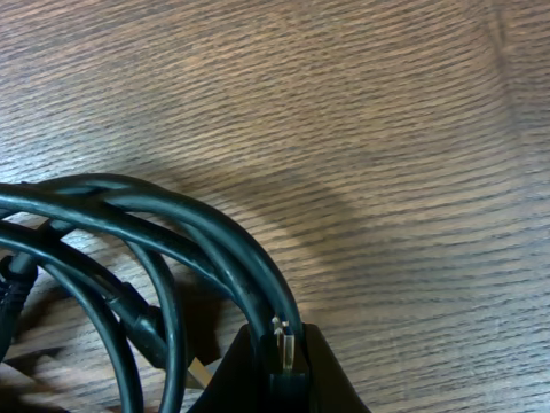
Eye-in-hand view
From the lens, the spot at (448,60) is about 108 mm away.
The range from the camera to the spot at (518,263) is 108 mm.
In this image, the depth of the spot at (128,216) is roughly 90 mm.
The picture puts the spot at (233,152) at a depth of 114 mm.
Looking through the camera, the spot at (324,101) is about 111 mm away.
Measured from the camera, the spot at (360,258) is 112 mm away.
